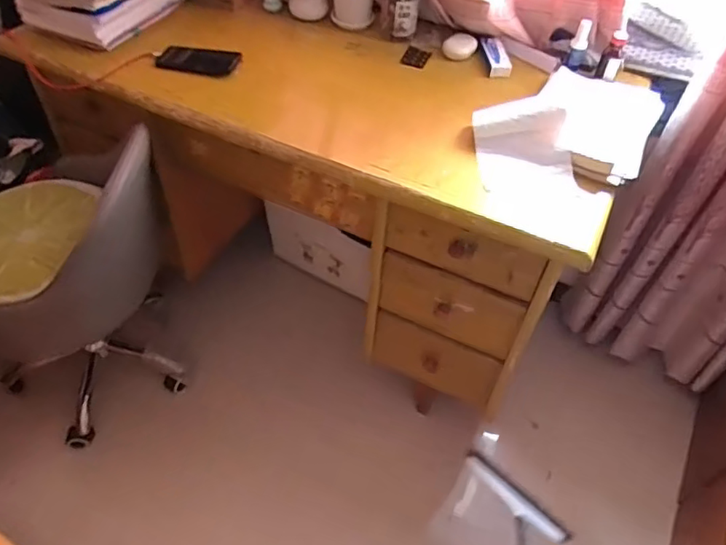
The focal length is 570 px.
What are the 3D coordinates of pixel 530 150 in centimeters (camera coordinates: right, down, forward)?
(30.0, -21.8, 102.4)

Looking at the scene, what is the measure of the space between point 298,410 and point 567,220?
1.04m

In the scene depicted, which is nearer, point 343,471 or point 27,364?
point 27,364

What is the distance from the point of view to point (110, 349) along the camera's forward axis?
1.49 m

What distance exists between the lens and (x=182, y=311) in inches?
63.46

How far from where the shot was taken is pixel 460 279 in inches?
44.03

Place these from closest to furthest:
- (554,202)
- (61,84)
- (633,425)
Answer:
(554,202) → (61,84) → (633,425)

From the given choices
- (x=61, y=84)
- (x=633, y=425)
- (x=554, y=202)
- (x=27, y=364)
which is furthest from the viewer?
(x=633, y=425)

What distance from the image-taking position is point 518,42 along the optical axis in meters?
1.23

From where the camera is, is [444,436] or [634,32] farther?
[444,436]

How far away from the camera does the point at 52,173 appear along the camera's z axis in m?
1.43

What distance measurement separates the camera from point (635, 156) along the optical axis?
3.329ft

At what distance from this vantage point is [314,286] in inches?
70.64

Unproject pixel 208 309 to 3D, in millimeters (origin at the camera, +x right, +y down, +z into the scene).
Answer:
(-453, 108, 1651)

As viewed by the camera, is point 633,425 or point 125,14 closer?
point 125,14

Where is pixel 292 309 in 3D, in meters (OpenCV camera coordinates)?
(-0.221, 0.115, 1.765)

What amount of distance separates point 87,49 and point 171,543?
1.24 meters

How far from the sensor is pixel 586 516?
1.43 meters

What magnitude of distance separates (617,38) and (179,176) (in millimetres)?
1059

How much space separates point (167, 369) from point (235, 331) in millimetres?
237

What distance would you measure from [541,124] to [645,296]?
71.7 cm

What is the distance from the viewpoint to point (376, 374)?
172.7 centimetres

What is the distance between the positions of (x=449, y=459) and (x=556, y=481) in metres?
0.28
